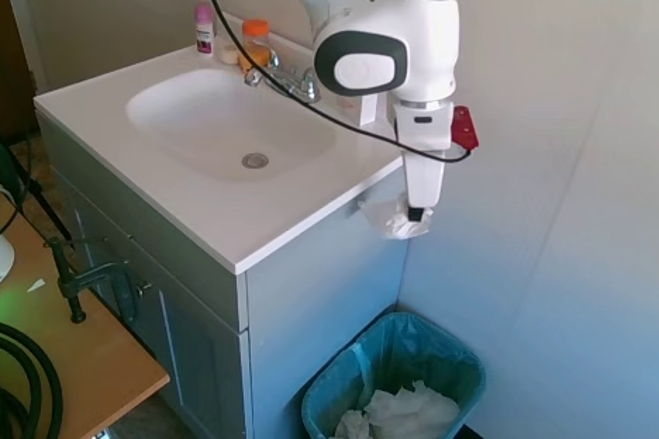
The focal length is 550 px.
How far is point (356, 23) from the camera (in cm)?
62.9
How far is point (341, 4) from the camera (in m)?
0.69
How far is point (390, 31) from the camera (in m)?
0.63
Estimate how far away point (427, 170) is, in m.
0.67
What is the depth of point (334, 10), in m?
0.68
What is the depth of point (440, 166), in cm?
66.3
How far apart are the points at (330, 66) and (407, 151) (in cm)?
13.9
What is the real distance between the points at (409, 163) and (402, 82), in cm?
9.8
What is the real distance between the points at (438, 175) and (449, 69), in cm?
12.7
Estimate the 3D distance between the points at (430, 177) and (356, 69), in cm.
15.9
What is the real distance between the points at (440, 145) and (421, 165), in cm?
3.2
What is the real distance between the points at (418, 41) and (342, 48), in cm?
8.8
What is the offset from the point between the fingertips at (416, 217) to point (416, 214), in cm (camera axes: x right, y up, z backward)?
-0.3, 0.6, 1.5
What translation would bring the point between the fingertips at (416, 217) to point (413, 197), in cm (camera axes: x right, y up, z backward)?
-3.1, 3.8, 14.4
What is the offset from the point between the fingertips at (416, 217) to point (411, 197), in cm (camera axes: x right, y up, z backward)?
-3.2, 3.8, 14.3
